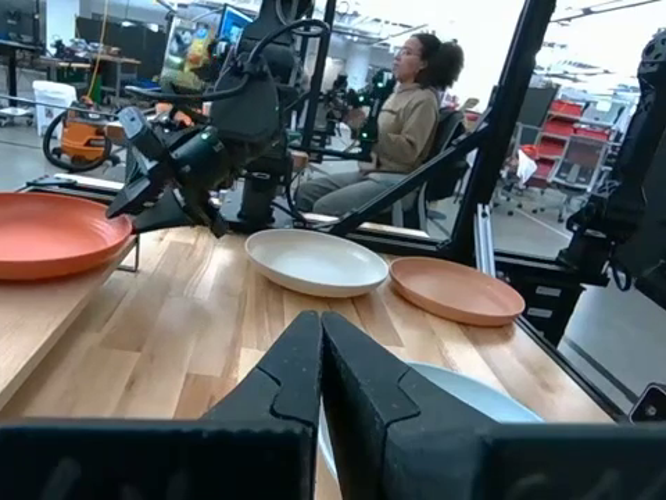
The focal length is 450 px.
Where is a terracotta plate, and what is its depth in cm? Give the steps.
Pixel: (464, 296)
Edges: (390, 270), (519, 313)
Span in the image = √((519 - 390)² + (313 - 270)²) = 136 px
Actual span ≈ 17.9 cm
Depth = focal length · actual span / span in the image = 450 · 17.9 / 136 = 59.2 cm
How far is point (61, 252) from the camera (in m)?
0.444
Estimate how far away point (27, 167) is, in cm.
394.5
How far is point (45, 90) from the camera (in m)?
4.719
